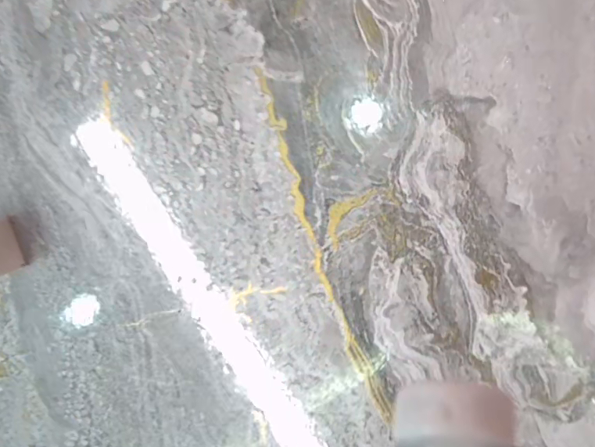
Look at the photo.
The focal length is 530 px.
farther from camera (the surface at <105, 376> vs the surface at <314, 156>) = the surface at <105, 376>
farther from camera (the surface at <464, 129> vs the surface at <176, 228>) = the surface at <176, 228>
line length the surface at <314, 156> to the surface at <511, 252> = 6.7 cm
the surface at <511, 252> range from camera = 15.2 cm
